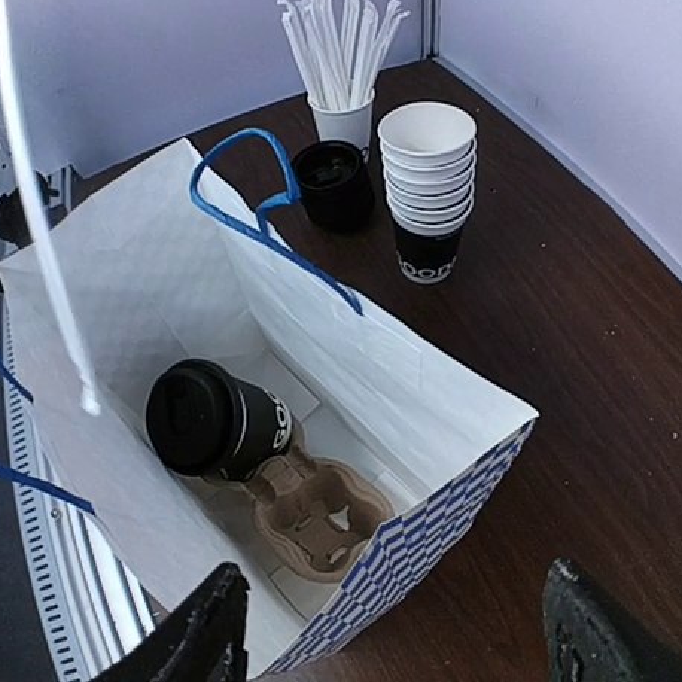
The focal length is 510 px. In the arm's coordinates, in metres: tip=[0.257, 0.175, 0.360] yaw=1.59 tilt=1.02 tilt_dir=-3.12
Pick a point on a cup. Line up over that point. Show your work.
Cup: at (213, 425)
Where the gripper would land: (397, 622)
Offset right in the image ~ -0.128 m
Offset up in the image ~ 0.126 m
Image right, in the arm's axes = (cos(yaw), sin(yaw)) = (cos(1.59), sin(1.59)) = (-0.019, 1.000)
Image up, in the arm's axes = (-sin(yaw), cos(yaw)) = (-1.000, -0.019)
Move = offset right * image right + offset up * image up = -0.128 * (-0.019, 1.000) + 0.126 * (-1.000, -0.019) = (-0.124, -0.130) m
Target = tip + move = (0.257, 0.175) + (-0.124, -0.130) = (0.133, 0.045) m
Length of the move = sqrt((-0.124)**2 + (-0.130)**2) = 0.180 m
Lined up already (within 0.02 m)? 0.180 >= 0.02, so no
